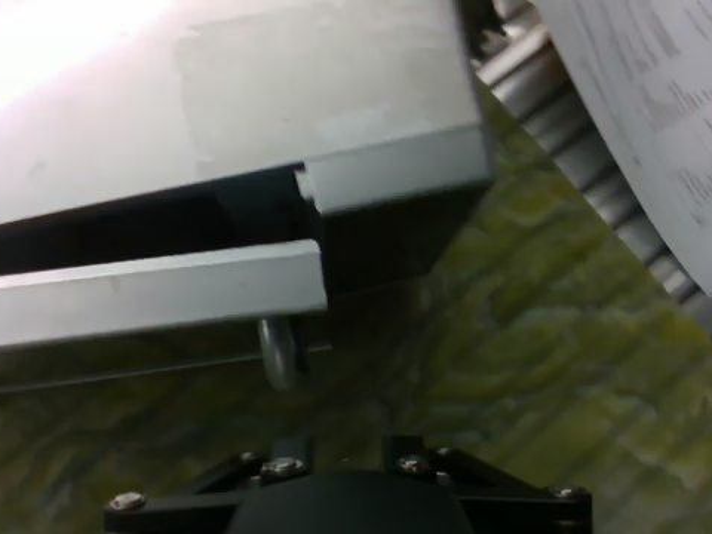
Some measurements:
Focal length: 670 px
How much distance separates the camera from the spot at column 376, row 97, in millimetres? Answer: 279 millimetres
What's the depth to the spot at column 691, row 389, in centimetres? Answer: 52.1 centimetres
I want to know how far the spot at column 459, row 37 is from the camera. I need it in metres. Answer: 0.286 metres
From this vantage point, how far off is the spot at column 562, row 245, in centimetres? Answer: 54.2 centimetres
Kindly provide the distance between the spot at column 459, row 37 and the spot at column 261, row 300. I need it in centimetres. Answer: 13.9 centimetres
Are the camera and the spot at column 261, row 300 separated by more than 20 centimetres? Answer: yep
